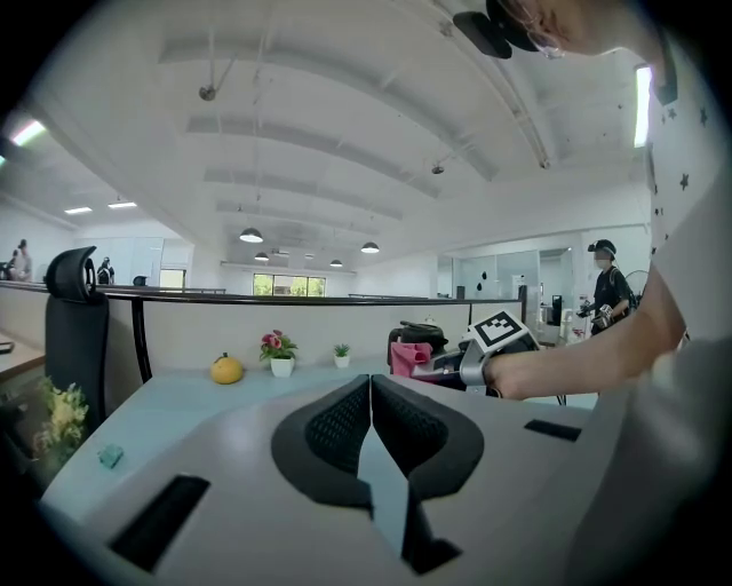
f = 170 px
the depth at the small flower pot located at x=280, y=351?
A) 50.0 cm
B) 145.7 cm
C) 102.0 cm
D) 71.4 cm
A)
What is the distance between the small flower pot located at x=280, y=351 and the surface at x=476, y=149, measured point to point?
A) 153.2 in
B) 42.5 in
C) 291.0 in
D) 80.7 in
A)
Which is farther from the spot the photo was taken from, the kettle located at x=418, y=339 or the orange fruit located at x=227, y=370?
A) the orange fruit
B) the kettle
A)
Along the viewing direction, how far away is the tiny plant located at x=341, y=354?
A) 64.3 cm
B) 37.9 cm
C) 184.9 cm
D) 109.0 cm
A)
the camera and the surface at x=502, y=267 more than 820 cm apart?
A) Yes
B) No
B)
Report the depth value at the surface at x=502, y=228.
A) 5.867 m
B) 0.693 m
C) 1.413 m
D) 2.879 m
D)
